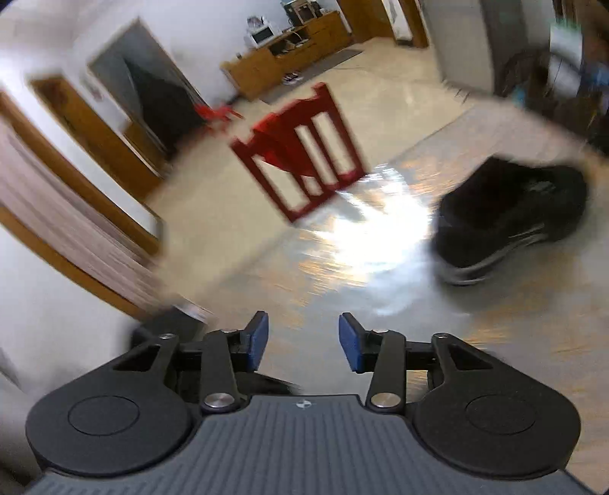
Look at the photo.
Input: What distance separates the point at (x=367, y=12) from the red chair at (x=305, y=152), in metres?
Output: around 3.20 m
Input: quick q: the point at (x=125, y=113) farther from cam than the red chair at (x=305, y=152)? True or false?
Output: true
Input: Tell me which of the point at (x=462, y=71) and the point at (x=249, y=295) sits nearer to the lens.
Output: the point at (x=249, y=295)
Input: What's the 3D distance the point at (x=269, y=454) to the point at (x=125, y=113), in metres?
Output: around 3.42 m
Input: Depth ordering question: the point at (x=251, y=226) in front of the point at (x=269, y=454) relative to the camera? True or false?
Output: false
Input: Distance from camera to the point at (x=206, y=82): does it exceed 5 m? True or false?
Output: false
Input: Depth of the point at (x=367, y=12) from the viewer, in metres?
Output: around 2.54 m
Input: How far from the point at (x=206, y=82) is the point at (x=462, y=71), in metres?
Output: around 2.89 m
